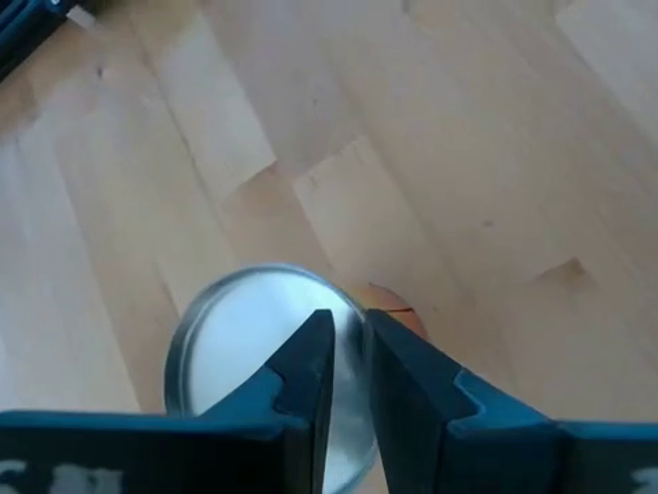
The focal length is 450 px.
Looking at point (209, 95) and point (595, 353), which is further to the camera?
point (209, 95)

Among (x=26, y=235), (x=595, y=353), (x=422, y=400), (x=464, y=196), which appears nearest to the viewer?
(x=422, y=400)

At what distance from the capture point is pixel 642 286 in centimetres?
18.0

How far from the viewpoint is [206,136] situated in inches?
10.16

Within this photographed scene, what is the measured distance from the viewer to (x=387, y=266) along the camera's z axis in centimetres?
21.4

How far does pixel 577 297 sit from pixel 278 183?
0.150m

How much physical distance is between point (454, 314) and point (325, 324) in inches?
4.85

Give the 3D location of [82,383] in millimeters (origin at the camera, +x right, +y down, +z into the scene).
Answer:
(-155, 86, 269)

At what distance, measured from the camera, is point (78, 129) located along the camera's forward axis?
294 millimetres

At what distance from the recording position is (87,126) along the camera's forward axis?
0.291 m

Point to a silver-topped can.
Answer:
[255, 358]

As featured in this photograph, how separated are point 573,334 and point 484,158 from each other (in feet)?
0.275

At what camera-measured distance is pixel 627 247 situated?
0.183 m

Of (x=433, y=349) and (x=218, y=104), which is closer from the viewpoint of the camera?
(x=433, y=349)

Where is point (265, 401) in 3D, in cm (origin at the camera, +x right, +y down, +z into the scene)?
(-0.9, 2.1, 6.1)

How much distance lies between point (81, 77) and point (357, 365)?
0.298 meters

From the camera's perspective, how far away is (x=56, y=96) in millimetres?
305

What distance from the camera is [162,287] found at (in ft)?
0.841
